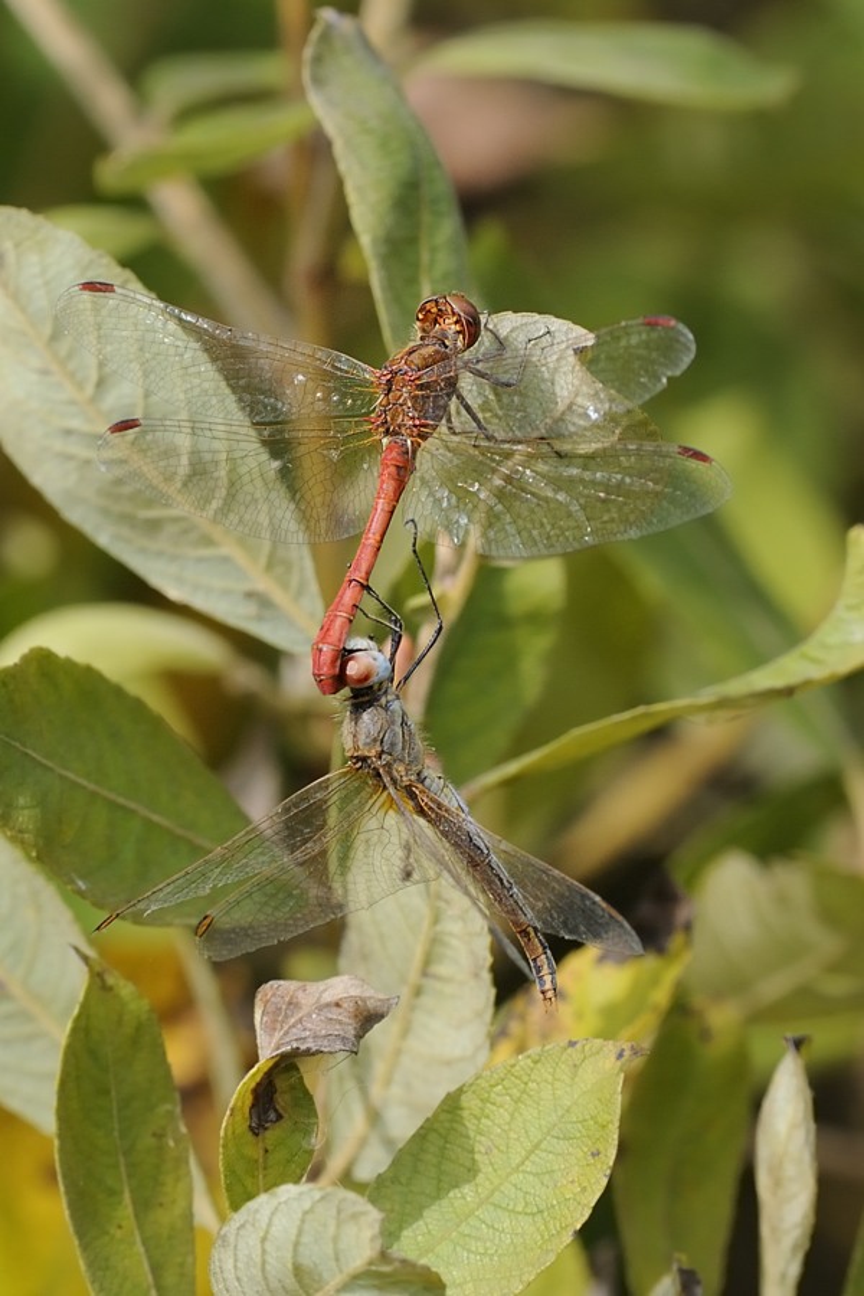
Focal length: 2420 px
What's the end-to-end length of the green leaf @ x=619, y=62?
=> roughly 4.2 cm
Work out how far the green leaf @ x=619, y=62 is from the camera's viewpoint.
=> roughly 27.5 cm
